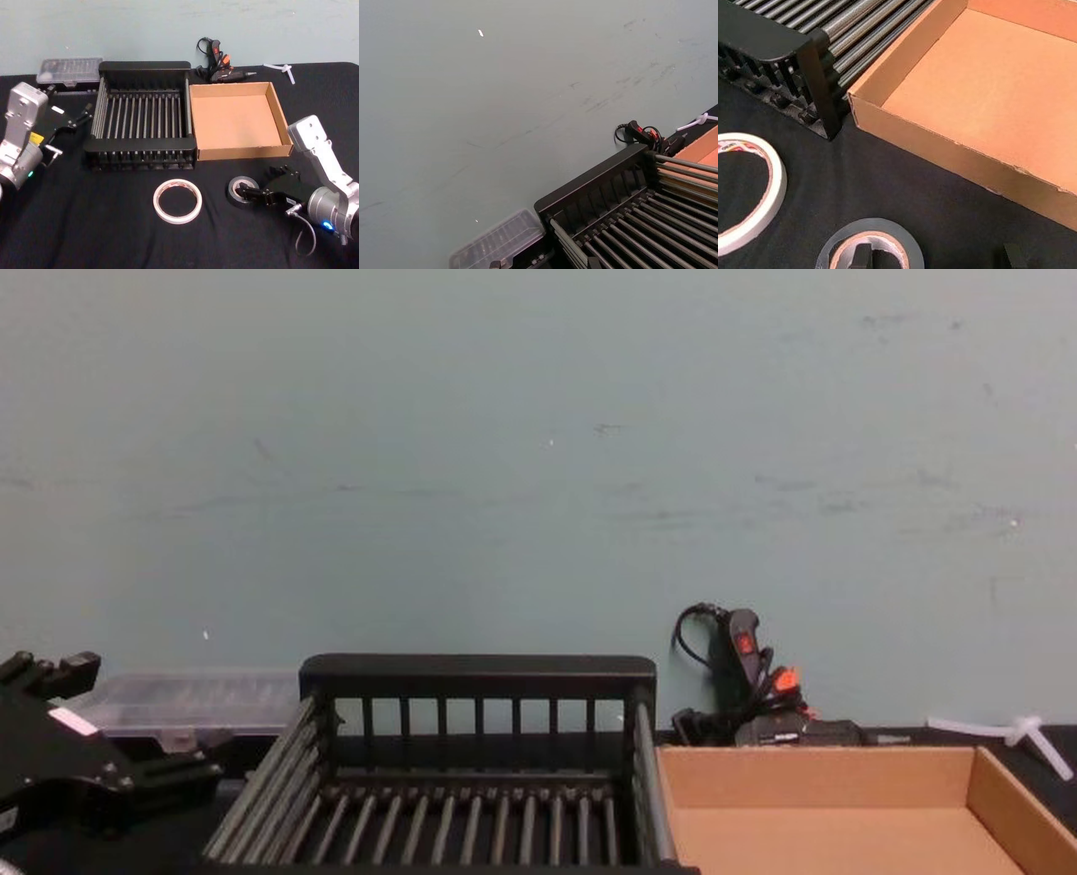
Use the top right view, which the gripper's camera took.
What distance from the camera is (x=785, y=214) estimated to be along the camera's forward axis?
22.3cm

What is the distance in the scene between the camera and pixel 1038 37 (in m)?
0.321

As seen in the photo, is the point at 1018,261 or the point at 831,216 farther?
the point at 831,216

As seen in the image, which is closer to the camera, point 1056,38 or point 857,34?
point 857,34

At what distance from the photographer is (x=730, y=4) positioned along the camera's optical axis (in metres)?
0.224

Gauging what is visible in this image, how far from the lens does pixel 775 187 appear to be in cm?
22.5

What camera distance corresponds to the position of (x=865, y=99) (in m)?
0.250

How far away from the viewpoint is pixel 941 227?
207 millimetres

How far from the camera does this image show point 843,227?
197 millimetres

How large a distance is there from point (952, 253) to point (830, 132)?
0.128 meters

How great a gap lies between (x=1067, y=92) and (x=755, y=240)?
269 mm

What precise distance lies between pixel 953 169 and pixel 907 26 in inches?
5.54

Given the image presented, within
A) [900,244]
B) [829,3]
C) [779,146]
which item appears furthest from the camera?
[829,3]

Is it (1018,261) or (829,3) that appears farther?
(829,3)

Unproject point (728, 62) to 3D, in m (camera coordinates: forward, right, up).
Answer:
(0.297, -0.146, 0.062)

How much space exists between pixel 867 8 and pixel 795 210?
0.492ft

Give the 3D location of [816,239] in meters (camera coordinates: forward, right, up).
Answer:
(0.210, -0.052, -0.068)

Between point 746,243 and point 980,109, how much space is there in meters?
0.198

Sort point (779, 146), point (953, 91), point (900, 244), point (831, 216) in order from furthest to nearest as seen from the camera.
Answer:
1. point (953, 91)
2. point (779, 146)
3. point (831, 216)
4. point (900, 244)

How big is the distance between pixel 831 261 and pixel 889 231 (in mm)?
37

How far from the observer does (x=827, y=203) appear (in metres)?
0.226

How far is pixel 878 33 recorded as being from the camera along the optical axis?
0.264 m

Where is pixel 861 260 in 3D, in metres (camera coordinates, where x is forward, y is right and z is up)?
(0.165, -0.019, -0.066)
